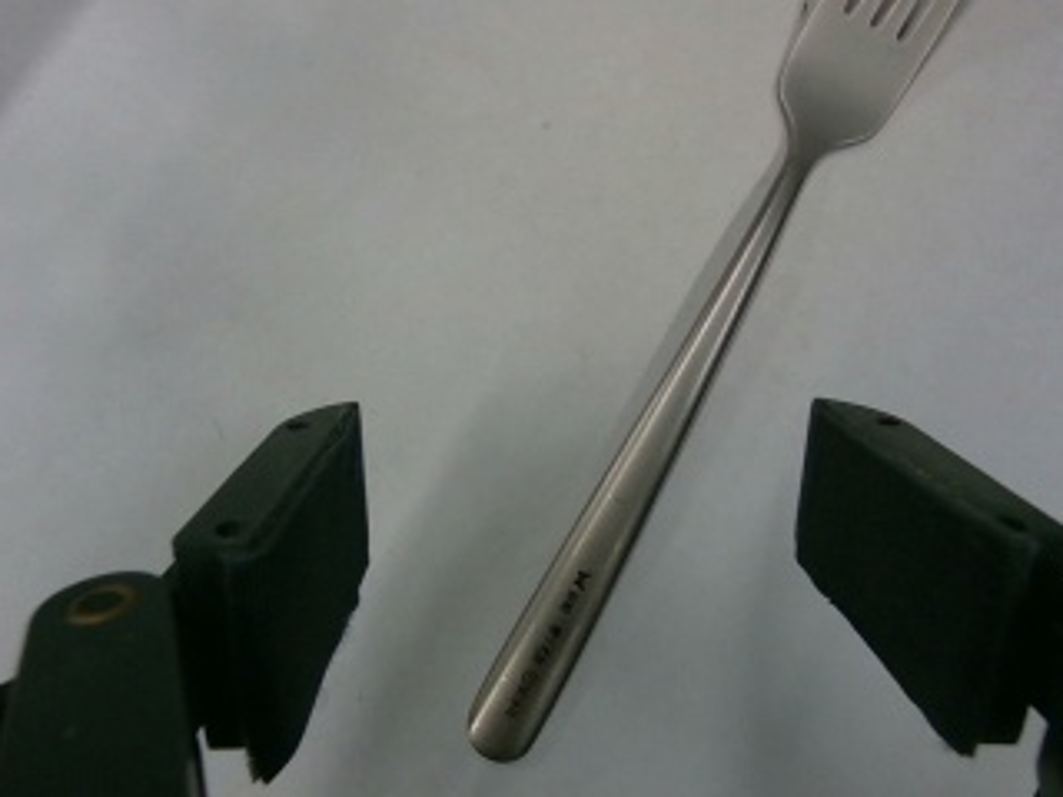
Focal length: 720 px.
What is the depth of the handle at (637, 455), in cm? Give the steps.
Real size ≈ 13.0 cm
Opposite edges: (487, 756), (789, 153)
Apparent size = √((789 − 487)² + (756 − 153)²) = 674 px
Distance from the camera = focal length × real size ÷ apparent size = 720 × 13.0 ÷ 674 = 13.9 cm
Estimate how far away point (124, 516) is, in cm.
13.7
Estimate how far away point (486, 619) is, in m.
0.136
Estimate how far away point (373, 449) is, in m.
0.138
